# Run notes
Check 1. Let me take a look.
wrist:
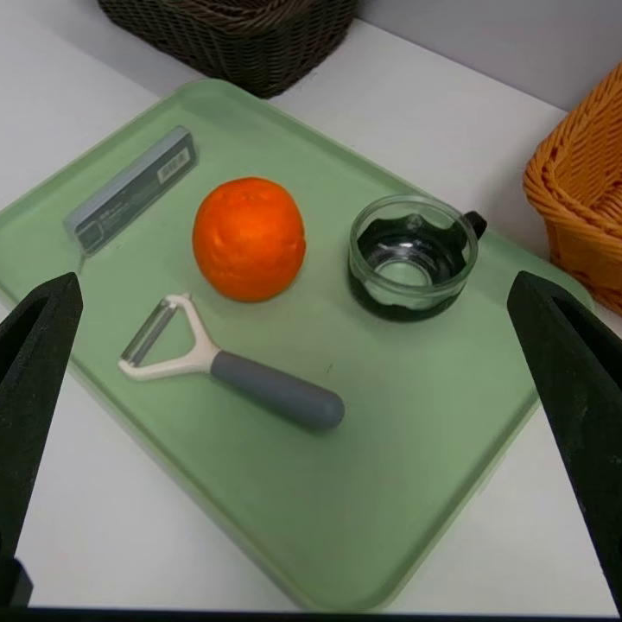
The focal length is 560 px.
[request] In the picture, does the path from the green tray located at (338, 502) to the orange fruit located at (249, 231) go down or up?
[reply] Up
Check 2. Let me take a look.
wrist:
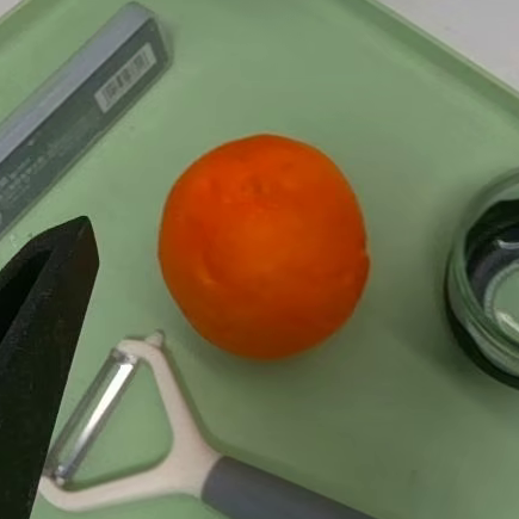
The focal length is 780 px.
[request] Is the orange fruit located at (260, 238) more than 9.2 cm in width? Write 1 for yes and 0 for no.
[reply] 0
